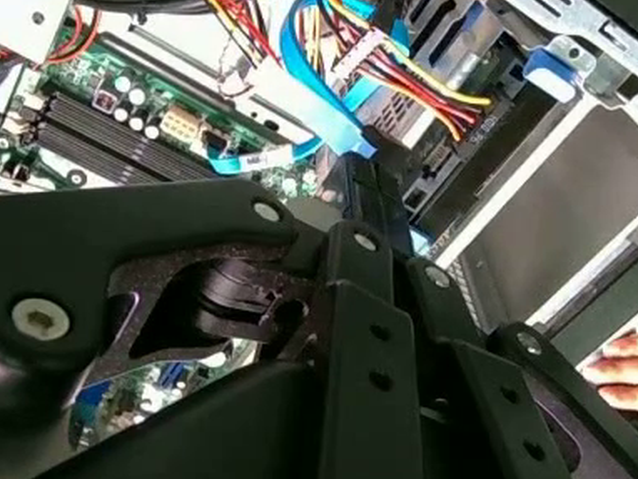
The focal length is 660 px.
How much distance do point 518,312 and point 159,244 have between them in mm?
232

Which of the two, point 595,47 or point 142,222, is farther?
point 595,47

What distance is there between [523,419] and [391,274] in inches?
1.67

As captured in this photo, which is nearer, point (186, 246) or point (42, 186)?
point (186, 246)

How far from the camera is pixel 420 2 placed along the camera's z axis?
0.294m

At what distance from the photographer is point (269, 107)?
37.1 centimetres

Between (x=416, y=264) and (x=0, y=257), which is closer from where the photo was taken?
(x=0, y=257)

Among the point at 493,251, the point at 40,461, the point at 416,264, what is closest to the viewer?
the point at 40,461

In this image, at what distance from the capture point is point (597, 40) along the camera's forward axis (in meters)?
0.190

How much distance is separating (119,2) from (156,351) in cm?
22.4

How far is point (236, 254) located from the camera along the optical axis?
0.356 ft

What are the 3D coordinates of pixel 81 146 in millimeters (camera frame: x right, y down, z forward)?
(-132, -52, 365)

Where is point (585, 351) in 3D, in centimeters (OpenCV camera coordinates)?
(10.1, 4.3, 25.1)

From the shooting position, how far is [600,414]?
0.111 metres

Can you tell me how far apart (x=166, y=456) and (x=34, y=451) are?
1.5 cm

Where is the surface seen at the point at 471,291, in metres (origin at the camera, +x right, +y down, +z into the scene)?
(0.075, 0.025, 0.323)

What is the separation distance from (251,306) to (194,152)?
272 mm

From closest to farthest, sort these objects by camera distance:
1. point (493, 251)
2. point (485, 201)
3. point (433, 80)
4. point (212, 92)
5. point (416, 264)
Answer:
point (416, 264), point (433, 80), point (485, 201), point (493, 251), point (212, 92)

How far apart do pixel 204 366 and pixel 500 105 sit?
1.071 ft

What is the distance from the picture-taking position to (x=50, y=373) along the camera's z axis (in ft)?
0.221

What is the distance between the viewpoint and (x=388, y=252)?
0.132 meters

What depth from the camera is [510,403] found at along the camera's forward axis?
93 millimetres

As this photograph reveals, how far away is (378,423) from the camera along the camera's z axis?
77 mm
